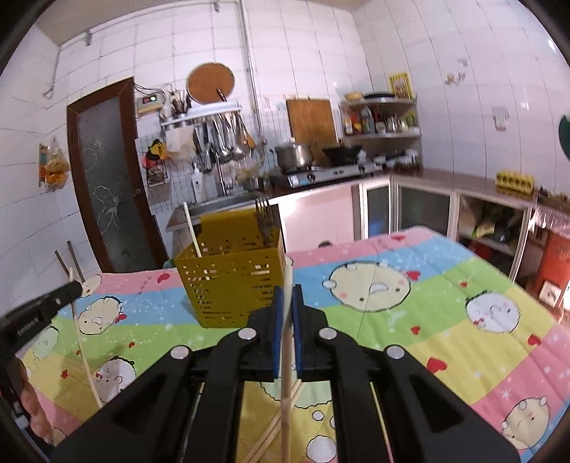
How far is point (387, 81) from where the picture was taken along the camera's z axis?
5.452ft

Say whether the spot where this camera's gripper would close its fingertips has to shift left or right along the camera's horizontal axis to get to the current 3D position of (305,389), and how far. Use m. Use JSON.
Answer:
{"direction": "right", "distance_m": 0.021}

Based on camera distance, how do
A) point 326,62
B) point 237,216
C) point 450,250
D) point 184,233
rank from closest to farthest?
point 237,216 → point 450,250 → point 184,233 → point 326,62

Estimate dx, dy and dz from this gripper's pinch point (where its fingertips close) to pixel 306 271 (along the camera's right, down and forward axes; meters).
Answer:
(0.041, 0.039, 0.302)

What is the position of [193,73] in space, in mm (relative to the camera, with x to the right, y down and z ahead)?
(-694, -1214, 1221)

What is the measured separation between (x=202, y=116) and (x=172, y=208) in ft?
2.359

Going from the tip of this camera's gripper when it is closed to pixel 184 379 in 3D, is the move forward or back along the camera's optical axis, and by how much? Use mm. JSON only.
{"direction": "back", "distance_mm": 78}

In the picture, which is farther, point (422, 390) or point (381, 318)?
point (381, 318)

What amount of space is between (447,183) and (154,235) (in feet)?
6.914

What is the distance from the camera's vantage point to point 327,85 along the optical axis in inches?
66.65

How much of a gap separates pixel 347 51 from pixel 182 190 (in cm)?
215.6

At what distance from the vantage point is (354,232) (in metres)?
1.568

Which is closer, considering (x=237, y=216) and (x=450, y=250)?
(x=237, y=216)

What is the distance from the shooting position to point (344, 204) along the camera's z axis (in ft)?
4.773

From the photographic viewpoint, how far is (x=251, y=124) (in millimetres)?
1530

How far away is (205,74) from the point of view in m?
1.258

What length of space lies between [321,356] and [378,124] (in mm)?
2103

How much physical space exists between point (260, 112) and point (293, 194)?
33.47 inches

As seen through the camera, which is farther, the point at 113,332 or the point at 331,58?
the point at 331,58

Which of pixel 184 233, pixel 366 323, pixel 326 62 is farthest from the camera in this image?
pixel 326 62

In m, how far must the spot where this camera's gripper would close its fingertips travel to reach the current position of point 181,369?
0.083

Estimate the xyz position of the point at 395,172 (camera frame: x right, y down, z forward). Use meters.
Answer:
(0.879, -0.489, 1.548)

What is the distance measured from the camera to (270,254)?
0.907ft

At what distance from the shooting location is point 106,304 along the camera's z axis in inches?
15.04

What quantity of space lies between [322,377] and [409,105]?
224.1 centimetres

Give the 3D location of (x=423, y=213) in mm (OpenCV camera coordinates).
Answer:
(963, -145, 1321)

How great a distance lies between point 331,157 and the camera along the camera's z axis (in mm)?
1551
